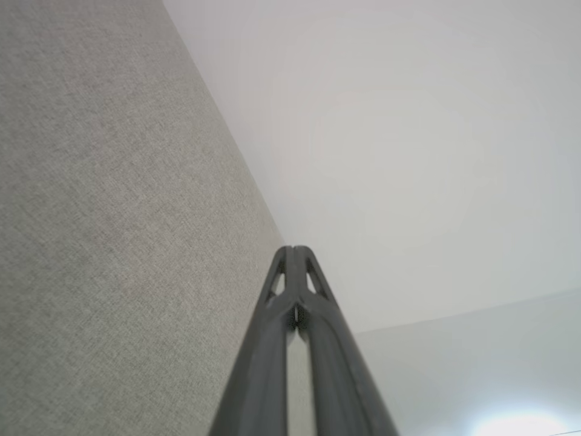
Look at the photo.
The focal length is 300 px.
### Quick one: depth of the surface at [436, 229] in cm?
About 63.1 cm.

### Where along the depth axis is the surface at [40, 122], counting from the camera in cm?
It's roughly 15.5 cm from the lens.

### Checking: how far is the surface at [261, 249] from my camera right now in cm?
Close to 34.4 cm.

### which is deeper the surface at [166, 163] or the surface at [388, 202]
The more distant is the surface at [388, 202].

### What is the depth value of the surface at [390, 128] in cm?
Close to 53.5 cm.

### Estimate the distance that separates the surface at [261, 249] and the surface at [388, 202]. (Unit: cm)
Close to 36.8 cm.

### Distance from camera to the surface at [571, 116]: does it exceed 29 cm? Answer yes or no.
Yes.

